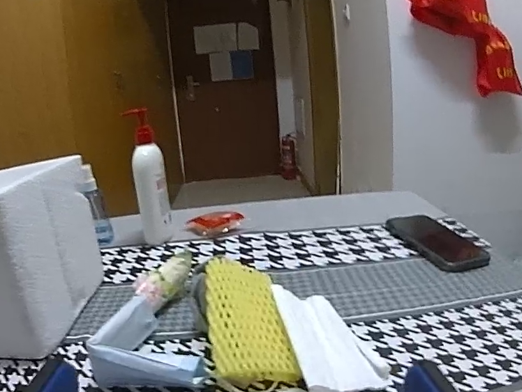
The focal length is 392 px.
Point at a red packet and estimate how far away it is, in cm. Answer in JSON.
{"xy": [216, 220], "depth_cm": 58.1}
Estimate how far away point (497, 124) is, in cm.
134.5
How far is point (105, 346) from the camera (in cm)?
27.3
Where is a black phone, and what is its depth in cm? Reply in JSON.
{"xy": [438, 243], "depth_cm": 46.4}
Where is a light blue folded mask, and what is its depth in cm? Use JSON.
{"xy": [145, 358], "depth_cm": 26.6}
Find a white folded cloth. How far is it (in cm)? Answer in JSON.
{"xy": [333, 345], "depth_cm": 30.2}
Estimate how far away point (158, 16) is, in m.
3.113
